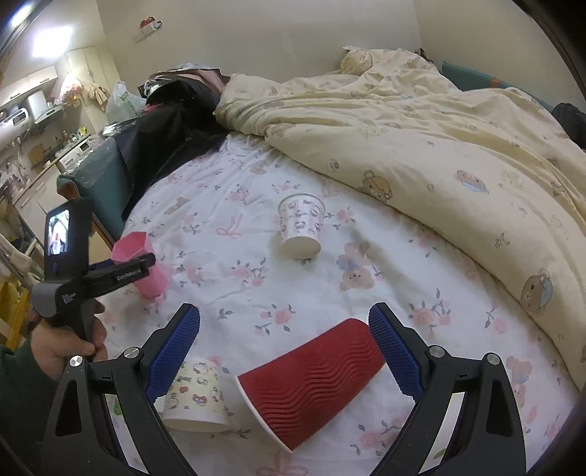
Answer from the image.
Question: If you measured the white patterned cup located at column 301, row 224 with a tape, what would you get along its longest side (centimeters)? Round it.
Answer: 9 cm

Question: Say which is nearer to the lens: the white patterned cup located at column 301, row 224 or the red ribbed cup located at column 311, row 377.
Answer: the red ribbed cup

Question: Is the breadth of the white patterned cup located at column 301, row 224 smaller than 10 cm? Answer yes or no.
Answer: yes

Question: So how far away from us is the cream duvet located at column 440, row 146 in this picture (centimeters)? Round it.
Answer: 30 cm

